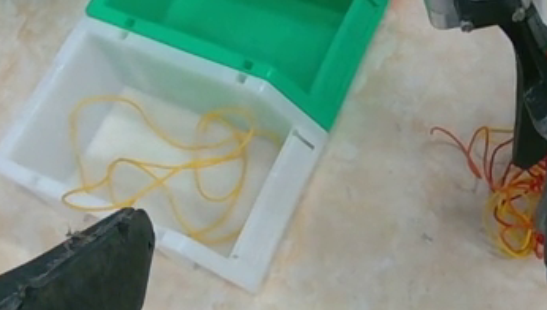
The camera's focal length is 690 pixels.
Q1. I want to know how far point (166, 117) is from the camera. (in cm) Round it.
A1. approximately 52 centimetres

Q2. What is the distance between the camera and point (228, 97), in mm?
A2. approximately 470 millimetres

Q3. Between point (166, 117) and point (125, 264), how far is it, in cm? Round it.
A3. approximately 40 centimetres

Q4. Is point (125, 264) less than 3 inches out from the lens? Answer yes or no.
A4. no

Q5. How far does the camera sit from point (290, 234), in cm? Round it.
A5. approximately 48 centimetres

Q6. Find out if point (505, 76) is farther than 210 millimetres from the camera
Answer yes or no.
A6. yes

